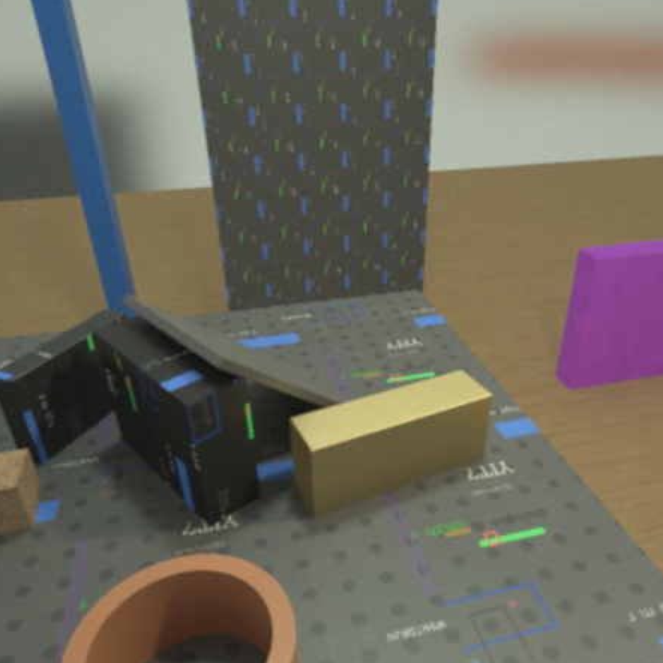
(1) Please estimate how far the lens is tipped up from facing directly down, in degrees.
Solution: around 62 deg
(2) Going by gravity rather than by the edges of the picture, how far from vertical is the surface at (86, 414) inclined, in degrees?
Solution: around 0 deg
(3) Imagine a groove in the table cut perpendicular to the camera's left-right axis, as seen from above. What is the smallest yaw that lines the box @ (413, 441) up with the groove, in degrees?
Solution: around 67 deg
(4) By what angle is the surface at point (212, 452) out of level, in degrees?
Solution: around 90 deg
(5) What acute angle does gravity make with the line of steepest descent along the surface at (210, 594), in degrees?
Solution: around 0 deg
